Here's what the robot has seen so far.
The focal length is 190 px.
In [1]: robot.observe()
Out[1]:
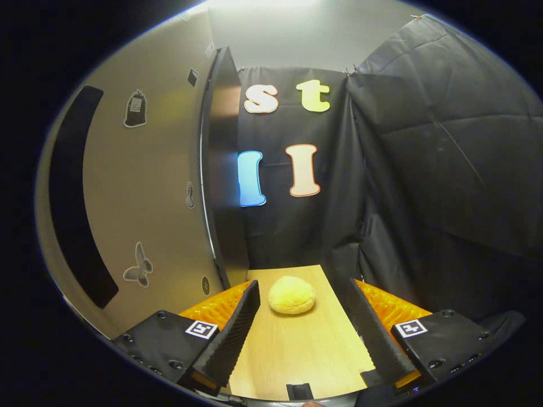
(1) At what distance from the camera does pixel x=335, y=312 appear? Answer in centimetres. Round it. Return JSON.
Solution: {"answer_cm": 44}
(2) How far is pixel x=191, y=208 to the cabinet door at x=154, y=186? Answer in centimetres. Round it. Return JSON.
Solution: {"answer_cm": 10}
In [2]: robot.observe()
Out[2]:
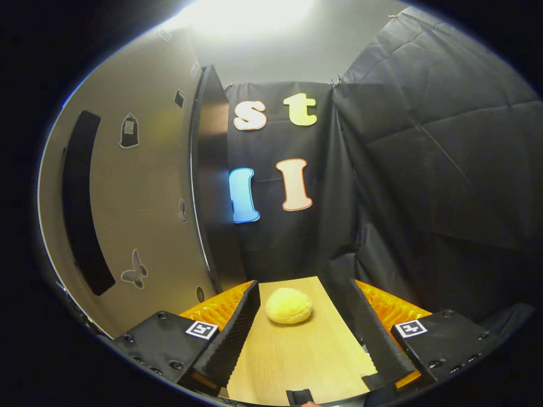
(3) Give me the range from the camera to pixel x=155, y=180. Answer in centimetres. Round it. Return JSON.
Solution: {"answer_cm": 22}
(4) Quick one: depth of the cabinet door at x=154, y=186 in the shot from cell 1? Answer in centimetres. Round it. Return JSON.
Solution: {"answer_cm": 19}
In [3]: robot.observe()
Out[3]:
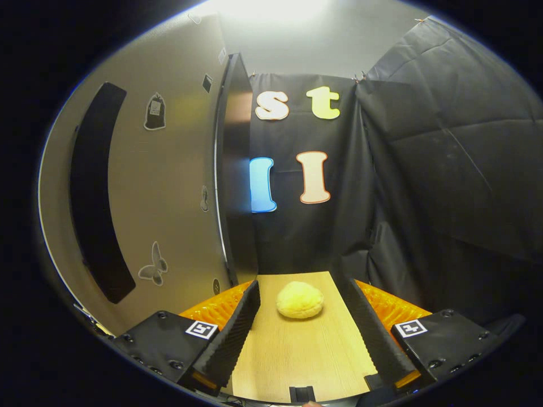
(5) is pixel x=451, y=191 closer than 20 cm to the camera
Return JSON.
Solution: {"answer": false}
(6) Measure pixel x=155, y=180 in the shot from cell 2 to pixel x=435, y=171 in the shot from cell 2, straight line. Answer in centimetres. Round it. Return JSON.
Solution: {"answer_cm": 62}
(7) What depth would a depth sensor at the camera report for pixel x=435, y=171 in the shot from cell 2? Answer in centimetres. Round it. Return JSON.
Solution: {"answer_cm": 34}
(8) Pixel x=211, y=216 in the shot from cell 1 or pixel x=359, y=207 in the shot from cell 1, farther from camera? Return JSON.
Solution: {"answer": "pixel x=359, y=207 in the shot from cell 1"}
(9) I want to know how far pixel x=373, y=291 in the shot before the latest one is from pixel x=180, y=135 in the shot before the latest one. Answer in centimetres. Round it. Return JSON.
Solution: {"answer_cm": 38}
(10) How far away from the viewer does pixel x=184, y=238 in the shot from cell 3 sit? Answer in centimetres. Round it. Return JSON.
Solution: {"answer_cm": 22}
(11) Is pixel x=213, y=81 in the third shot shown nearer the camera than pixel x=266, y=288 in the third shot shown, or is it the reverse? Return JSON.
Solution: {"answer": "pixel x=213, y=81 in the third shot shown"}
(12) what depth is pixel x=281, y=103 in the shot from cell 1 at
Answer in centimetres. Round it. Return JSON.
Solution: {"answer_cm": 84}
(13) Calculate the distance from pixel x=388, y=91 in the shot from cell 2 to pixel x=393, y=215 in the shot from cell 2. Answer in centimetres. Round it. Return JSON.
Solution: {"answer_cm": 56}
